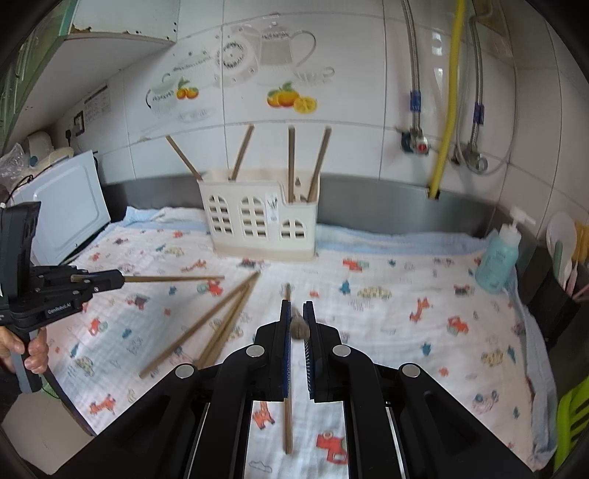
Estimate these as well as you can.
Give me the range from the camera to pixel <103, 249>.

around 424 mm

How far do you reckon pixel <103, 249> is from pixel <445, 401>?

around 650 mm

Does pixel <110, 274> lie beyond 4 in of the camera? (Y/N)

Y

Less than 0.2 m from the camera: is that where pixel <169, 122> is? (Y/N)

N

